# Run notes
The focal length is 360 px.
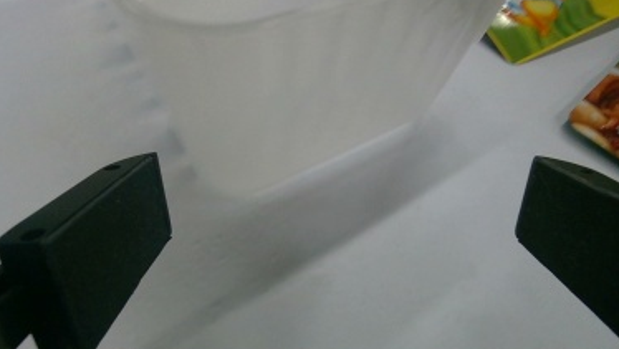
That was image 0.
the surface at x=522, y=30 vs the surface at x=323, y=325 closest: The surface at x=323, y=325.
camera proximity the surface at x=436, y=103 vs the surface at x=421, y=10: The surface at x=421, y=10.
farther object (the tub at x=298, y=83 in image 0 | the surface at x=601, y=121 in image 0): The surface at x=601, y=121 in image 0.
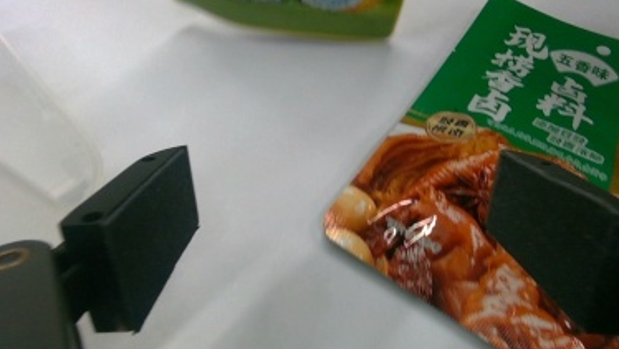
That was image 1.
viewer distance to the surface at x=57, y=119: 0.201m.
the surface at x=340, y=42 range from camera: 0.250m.
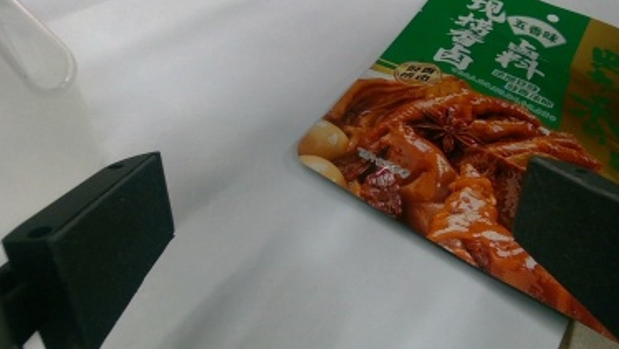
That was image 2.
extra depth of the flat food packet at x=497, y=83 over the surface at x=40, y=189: 0.053m.
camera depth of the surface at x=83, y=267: 0.064m.
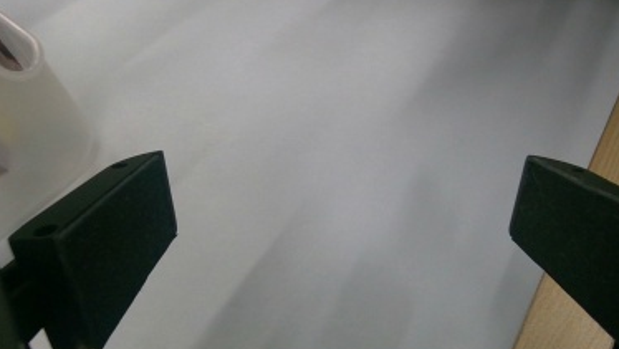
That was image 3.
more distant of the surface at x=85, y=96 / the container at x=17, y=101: The surface at x=85, y=96.
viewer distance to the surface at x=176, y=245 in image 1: 0.091m.
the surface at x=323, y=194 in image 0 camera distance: 0.164m.
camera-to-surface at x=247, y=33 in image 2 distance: 0.223m.
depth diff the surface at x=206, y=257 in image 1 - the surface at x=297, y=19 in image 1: -0.074m.
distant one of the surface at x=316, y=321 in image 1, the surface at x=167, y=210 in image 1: The surface at x=316, y=321 in image 1.
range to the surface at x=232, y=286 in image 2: 0.132m.
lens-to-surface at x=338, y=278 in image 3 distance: 0.129m.
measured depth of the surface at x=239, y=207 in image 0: 0.157m.
